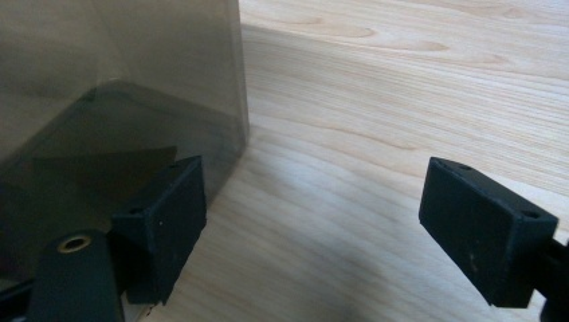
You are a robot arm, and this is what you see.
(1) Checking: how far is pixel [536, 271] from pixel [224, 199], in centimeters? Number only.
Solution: 11.7
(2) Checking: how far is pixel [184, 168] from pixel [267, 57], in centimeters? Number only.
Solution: 13.8
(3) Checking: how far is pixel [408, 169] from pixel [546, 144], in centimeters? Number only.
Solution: 7.5
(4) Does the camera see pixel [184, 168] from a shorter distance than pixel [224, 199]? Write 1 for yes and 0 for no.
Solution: 1
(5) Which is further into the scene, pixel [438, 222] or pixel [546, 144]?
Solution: pixel [546, 144]
